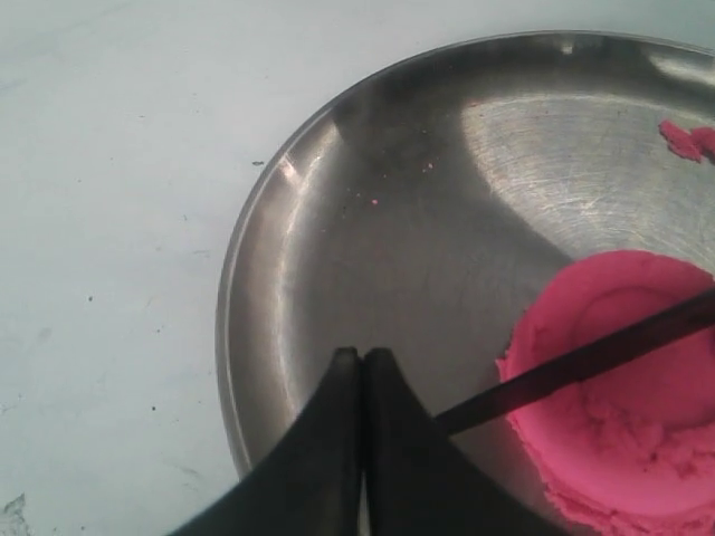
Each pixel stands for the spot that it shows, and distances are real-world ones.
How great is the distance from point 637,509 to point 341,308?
0.09 metres

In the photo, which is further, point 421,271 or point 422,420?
point 421,271

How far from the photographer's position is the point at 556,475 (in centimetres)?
12.8

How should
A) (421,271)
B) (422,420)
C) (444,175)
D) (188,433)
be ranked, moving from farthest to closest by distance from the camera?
(444,175), (421,271), (188,433), (422,420)

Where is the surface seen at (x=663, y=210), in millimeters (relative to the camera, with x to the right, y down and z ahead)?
(105, -11, 191)

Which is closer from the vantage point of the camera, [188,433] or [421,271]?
[188,433]

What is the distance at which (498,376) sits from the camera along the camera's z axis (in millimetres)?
153

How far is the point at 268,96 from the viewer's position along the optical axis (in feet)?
0.76

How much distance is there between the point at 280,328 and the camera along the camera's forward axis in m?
0.16

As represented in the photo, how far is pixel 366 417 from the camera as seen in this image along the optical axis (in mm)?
91

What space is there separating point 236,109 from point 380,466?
183 mm

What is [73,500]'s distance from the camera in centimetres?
13.7

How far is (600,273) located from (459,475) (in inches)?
3.59

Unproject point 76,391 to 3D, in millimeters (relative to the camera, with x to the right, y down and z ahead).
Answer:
(-78, 41, 154)

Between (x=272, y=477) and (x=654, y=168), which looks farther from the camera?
(x=654, y=168)

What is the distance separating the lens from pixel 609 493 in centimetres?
12.0

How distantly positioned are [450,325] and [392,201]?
0.172 ft

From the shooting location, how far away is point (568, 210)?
0.626 feet

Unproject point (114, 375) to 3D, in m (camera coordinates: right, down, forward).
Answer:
(-0.068, 0.038, 0.157)

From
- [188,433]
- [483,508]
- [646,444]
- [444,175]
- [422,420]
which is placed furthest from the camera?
[444,175]

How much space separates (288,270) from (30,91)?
0.507 feet

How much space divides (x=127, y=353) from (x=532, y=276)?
124 millimetres

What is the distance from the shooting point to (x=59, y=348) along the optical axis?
0.534 ft
